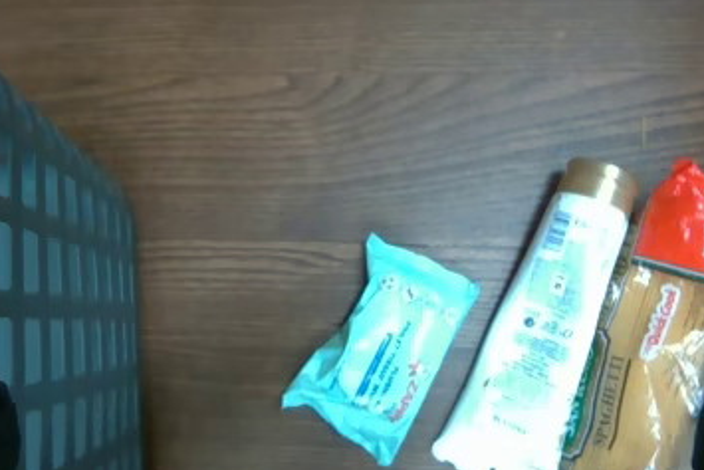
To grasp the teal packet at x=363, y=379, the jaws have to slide right.
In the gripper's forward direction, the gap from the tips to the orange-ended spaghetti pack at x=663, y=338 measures 229 millimetres.
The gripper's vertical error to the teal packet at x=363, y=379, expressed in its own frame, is 209 millimetres down.
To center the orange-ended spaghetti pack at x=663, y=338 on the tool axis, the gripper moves 186 millimetres right and 171 millimetres down.
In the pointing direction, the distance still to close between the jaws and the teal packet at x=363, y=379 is 236 millimetres.
